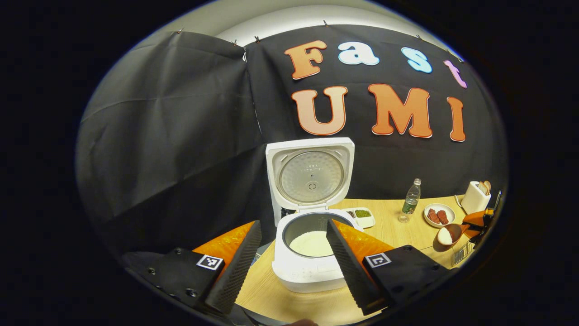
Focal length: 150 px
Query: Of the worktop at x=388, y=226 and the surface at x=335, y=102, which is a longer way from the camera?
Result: surface at x=335, y=102
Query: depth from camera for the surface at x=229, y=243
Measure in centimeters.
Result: 9.1
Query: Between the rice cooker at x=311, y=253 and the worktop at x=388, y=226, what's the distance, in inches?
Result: 14.4
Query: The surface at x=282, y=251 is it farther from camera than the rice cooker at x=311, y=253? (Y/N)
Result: N
